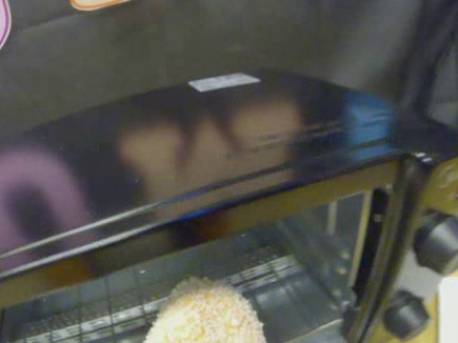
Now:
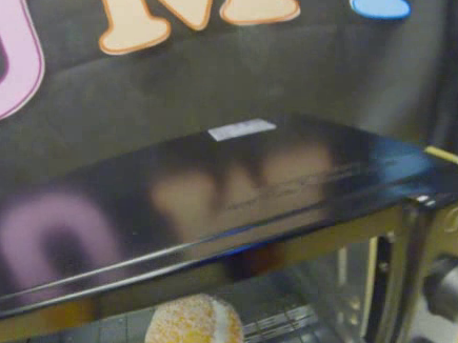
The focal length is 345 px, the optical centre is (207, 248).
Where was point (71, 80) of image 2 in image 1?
[38, 37]
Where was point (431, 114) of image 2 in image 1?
[400, 79]
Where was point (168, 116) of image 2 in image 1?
[136, 72]
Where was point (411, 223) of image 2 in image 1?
[408, 177]
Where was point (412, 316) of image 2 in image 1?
[400, 267]
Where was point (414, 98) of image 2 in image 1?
[384, 64]
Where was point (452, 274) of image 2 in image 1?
[438, 228]
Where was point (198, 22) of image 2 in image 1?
out of view
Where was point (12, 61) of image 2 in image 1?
out of view
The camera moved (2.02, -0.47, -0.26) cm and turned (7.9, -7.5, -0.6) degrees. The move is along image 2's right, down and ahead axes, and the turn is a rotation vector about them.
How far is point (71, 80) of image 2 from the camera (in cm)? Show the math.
In image 1: (38, 37)
Lens distortion: too large to triangulate
Depth ≈ 47.6 cm
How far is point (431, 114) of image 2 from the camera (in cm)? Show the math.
In image 1: (400, 79)
Lens distortion: too large to triangulate
Depth ≈ 61.6 cm
